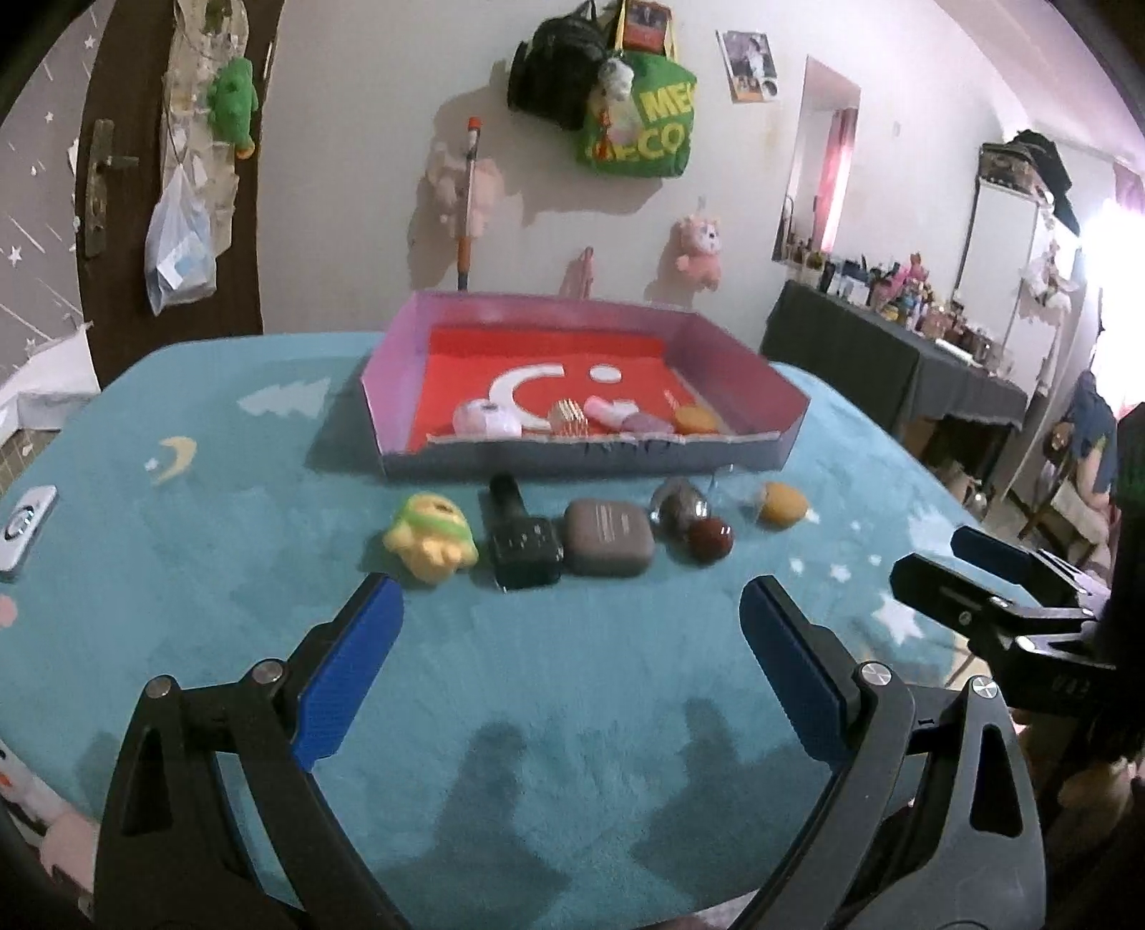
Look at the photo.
Please compute the straight-line distance between the dark red ball at (x=710, y=541) and the grey case at (x=609, y=537). (Unit: centimetres) Return JSON.
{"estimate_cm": 5.9}
I'm trying to figure out if the orange puff at (x=782, y=503) or the grey case at (x=609, y=537) is closer to the camera. Which? Return JSON.
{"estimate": "grey case"}
ok so the dark red ball at (x=710, y=541) and the yellow-green toy at (x=430, y=541), which one is further away from the camera in this shot
Return JSON.
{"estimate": "dark red ball"}
How wide do my fingers need to spread to hold the grey case at (x=609, y=537) in centimetres? Return JSON.
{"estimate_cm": 4.9}
When you look at this photo, can you tell me which of the two, the black bottle at (x=521, y=544) or the dark table at (x=895, y=358), is positioned farther away from the camera that took it? Return JSON.
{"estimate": "dark table"}
